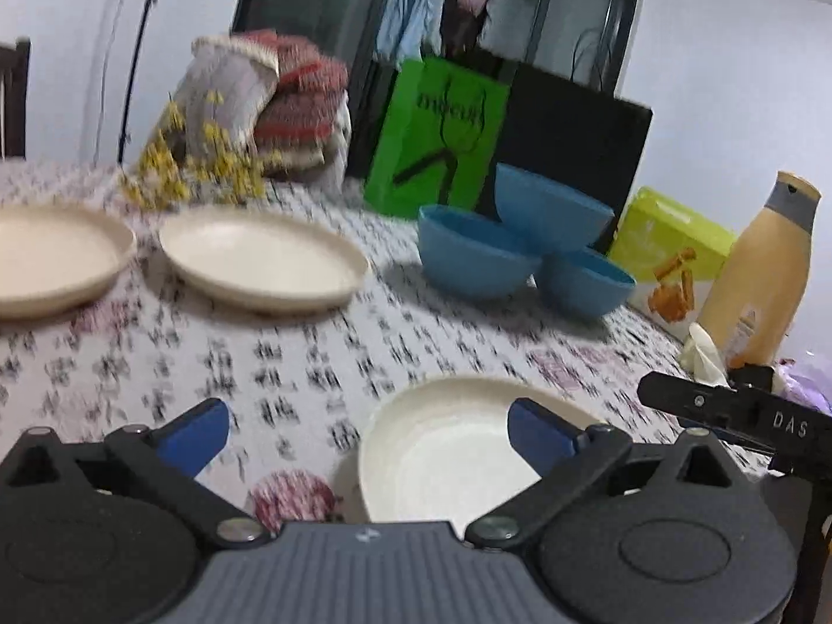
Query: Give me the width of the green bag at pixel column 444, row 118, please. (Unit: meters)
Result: 0.199
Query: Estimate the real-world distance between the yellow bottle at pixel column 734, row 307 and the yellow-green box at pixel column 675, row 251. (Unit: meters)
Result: 0.166
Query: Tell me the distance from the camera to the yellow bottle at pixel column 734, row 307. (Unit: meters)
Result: 0.461
